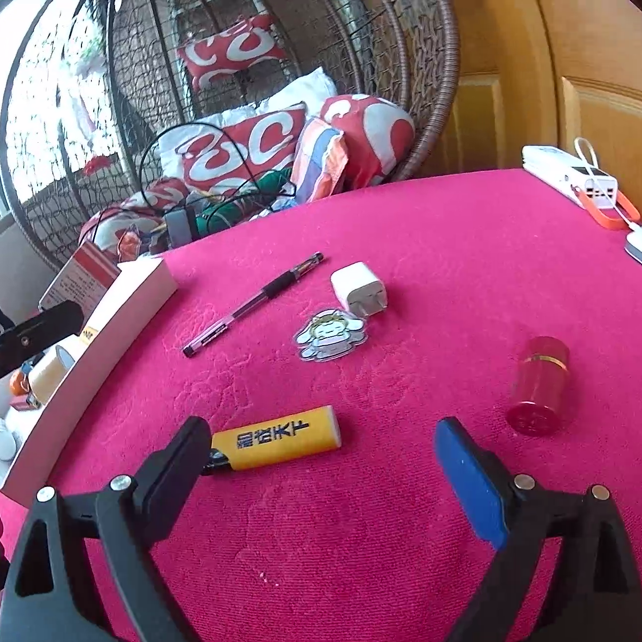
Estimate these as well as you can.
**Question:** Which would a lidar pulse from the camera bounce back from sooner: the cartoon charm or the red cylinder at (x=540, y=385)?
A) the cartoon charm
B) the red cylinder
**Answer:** B

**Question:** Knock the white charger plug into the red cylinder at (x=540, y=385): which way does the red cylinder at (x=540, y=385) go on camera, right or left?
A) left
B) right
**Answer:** B

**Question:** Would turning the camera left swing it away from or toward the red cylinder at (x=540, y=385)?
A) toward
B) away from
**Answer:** B

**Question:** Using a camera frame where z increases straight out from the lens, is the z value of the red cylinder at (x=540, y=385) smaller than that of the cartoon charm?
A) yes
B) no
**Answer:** A

